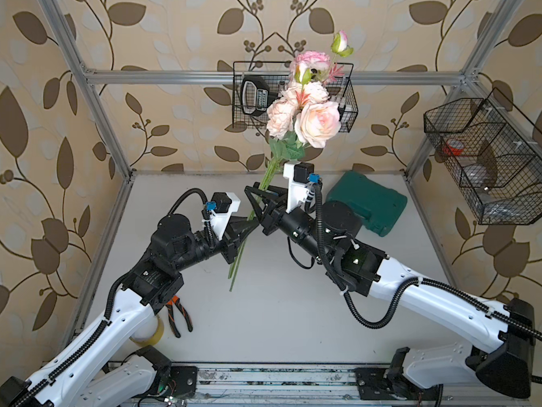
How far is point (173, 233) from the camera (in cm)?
50.2
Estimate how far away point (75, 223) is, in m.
0.923
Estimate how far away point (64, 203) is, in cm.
87.3
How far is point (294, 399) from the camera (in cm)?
73.4
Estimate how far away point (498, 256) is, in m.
0.836
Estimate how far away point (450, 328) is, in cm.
45.2
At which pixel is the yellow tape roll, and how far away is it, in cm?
(155, 338), 80.5 cm
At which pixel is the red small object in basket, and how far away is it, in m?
(446, 148), 0.834 m
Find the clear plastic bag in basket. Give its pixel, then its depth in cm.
(476, 175), 81.1 cm
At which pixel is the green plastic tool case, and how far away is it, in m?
(389, 205), 1.051 m
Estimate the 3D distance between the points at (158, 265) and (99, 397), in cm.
23.6
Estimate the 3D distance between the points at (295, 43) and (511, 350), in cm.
84.1
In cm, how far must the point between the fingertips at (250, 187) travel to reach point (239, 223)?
7.8
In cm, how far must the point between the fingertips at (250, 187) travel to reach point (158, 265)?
23.7
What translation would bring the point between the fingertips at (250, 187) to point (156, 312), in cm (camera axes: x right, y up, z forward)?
-16.5, -22.3, -10.0
